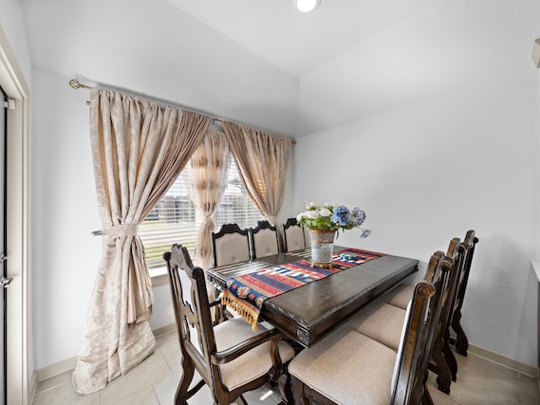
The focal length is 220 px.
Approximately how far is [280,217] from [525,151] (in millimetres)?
2713

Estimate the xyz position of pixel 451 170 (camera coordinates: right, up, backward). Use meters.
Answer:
(1.77, 0.31, -2.09)

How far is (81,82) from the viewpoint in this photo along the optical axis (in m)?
1.86

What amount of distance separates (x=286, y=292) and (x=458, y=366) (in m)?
1.79

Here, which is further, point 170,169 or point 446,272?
point 170,169

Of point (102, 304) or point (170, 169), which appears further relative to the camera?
point (170, 169)

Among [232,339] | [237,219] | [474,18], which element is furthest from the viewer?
[237,219]

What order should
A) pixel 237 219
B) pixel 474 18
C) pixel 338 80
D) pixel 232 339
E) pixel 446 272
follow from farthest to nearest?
pixel 237 219, pixel 338 80, pixel 474 18, pixel 232 339, pixel 446 272

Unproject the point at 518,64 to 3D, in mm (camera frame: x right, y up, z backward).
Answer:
(2005, 1107, -1733)

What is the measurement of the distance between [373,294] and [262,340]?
2.80 feet

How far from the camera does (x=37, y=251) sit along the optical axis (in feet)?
5.57

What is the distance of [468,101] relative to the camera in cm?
200

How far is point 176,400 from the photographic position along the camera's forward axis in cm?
135

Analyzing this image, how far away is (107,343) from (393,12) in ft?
11.6

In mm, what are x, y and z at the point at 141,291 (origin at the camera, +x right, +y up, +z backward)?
(-1162, -812, -1966)

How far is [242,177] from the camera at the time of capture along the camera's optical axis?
117 inches

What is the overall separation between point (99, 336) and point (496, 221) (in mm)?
3509

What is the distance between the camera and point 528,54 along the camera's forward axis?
1664mm

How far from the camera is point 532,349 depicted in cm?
173

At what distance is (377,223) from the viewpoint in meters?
2.61

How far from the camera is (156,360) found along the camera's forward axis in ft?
6.32

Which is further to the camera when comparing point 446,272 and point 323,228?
point 323,228

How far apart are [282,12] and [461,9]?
51.9 inches
